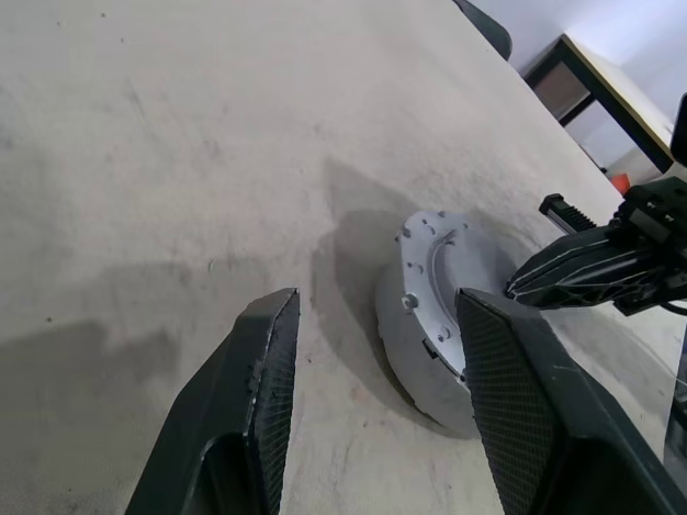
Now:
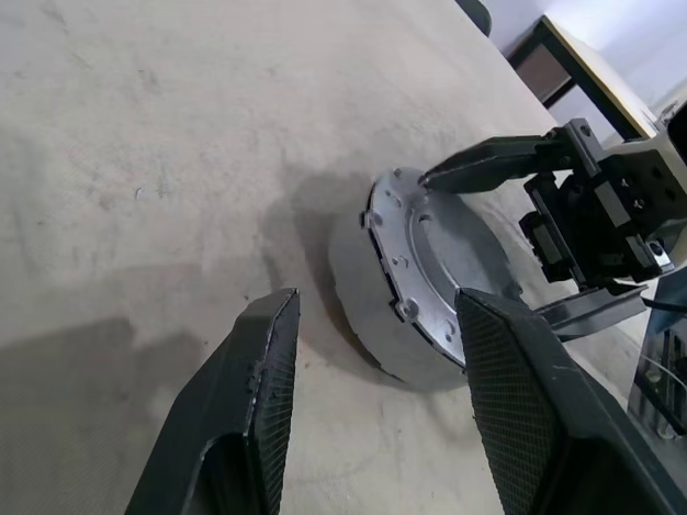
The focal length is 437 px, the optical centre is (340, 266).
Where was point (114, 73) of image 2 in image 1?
[184, 147]
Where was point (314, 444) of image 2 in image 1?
[375, 502]
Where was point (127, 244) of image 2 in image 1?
[206, 316]
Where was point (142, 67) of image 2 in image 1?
[206, 138]
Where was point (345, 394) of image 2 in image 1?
[399, 452]
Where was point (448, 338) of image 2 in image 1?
hidden
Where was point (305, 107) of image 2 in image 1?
[349, 161]
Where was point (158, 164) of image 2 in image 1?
[226, 234]
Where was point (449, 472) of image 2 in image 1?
out of view
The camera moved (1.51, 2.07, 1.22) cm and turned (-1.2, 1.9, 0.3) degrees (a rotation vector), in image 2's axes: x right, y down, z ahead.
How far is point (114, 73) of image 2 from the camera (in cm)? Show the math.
In image 1: (184, 147)
Lens distortion: small
With the camera's turn undone = (184, 147) rotated by (1.2, -1.9, -0.3) degrees = (166, 136)
Parallax in y = 136 - 73 = 63 px
Pixels from centre = 136 - 266 = -130 px
Depth = (focal length · move down - pixels from centre · move ahead) / parallax = (437 · 2.07 - (-130) · 1.22) / 63 = (904.59 - (-158.6)) / 63 = 1063.19 / 63 = 16.9 cm
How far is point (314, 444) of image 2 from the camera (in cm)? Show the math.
In image 1: (375, 502)
Lens distortion: small
With the camera's turn undone = (375, 502) rotated by (1.2, -1.9, -0.3) degrees = (361, 490)
Parallax in x = 361 - 314 = 47 px
Pixels from centre = 361 - 340 = 21 px
Depth = (focal length · move right - pixels from centre · move ahead) / parallax = (437 · 1.51 - 21 · 1.22) / 47 = (659.87 - 25.62) / 47 = 634.25 / 47 = 13.5 cm
